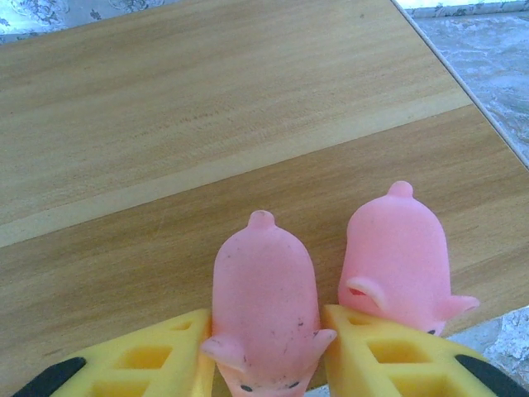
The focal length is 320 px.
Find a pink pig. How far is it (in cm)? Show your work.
Pixel: (263, 289)
Edge pixels: (212, 298), (319, 314)
Apparent span = sqrt((319 - 212)^2 + (314 - 298)^2) = 108 px
True span: about 3.0 cm
Distance = focal length * true span / apparent span = 320 * 3.0 / 108 = 8.9 cm
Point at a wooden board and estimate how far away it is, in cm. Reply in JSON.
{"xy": [207, 124], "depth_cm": 14.1}
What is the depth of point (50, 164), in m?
0.136
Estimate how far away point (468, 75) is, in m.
0.356
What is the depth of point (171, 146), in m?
0.137
